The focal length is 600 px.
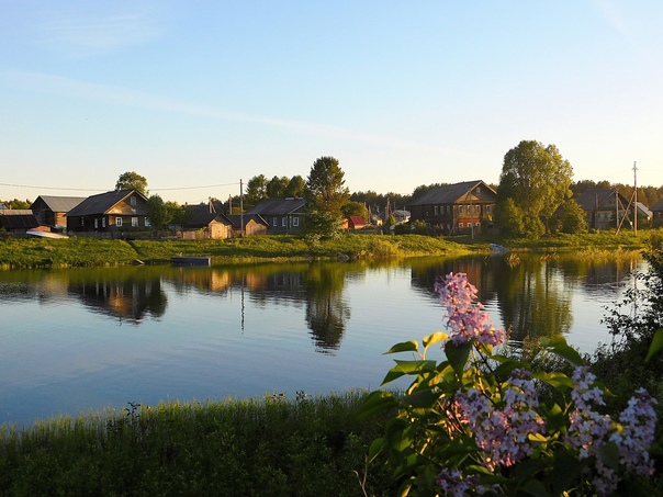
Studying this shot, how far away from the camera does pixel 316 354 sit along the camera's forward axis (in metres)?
22.0

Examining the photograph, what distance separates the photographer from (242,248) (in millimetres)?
72938

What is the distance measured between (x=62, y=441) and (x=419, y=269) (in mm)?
49251

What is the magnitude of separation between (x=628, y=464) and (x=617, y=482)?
0.96 ft

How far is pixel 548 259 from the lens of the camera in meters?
69.8

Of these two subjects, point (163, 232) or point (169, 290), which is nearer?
point (169, 290)

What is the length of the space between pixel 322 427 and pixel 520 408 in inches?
343

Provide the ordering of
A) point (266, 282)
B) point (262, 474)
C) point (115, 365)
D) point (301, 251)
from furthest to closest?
point (301, 251)
point (266, 282)
point (115, 365)
point (262, 474)

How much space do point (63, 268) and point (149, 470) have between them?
183 ft

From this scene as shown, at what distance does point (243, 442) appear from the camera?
10328 mm

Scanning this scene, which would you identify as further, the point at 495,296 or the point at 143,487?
the point at 495,296

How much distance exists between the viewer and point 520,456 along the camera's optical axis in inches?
114

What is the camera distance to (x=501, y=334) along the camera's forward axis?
11.1ft

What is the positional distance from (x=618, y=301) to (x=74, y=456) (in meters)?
32.7

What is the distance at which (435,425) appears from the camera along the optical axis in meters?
3.37

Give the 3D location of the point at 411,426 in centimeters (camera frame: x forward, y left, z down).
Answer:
(316, -42, 94)

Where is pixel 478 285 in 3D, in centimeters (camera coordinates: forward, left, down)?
(4347, -1067, 272)

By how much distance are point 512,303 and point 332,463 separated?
27.5m

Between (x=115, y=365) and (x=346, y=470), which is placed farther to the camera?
(x=115, y=365)

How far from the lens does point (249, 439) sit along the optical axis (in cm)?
1076

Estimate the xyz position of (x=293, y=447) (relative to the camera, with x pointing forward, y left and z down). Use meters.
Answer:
(9.77, 0.62, 3.25)

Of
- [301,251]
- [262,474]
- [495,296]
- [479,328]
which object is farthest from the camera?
[301,251]

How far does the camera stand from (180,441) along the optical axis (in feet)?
34.2
